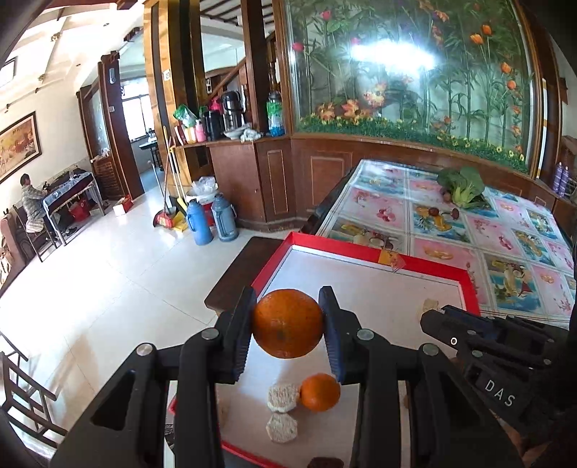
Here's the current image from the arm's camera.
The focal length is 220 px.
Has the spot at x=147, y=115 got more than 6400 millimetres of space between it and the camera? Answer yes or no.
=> no
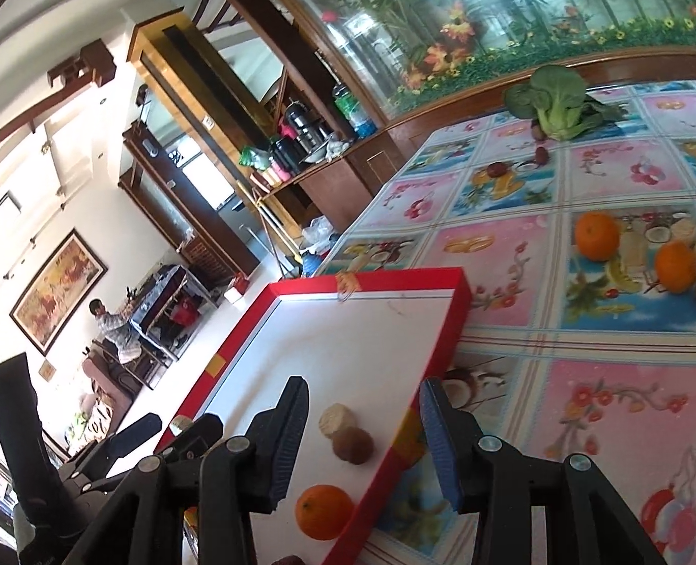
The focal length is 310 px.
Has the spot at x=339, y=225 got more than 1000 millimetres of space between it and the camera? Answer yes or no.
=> yes
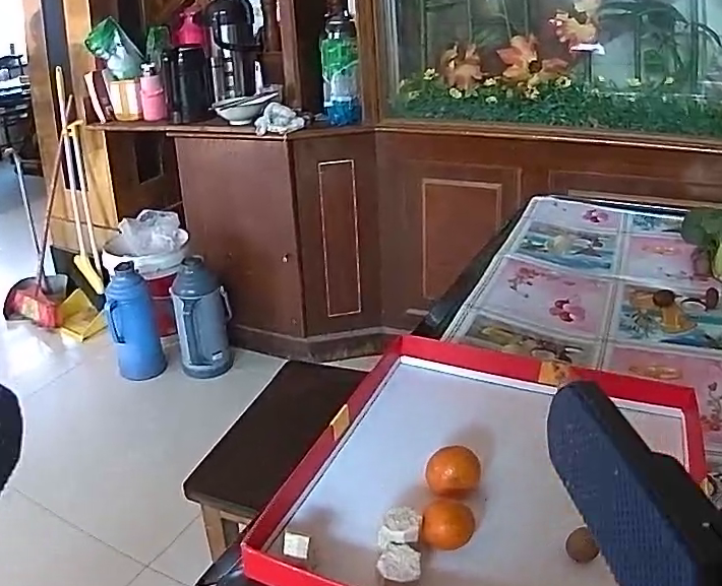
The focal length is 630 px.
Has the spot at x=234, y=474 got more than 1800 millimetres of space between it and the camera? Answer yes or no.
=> no
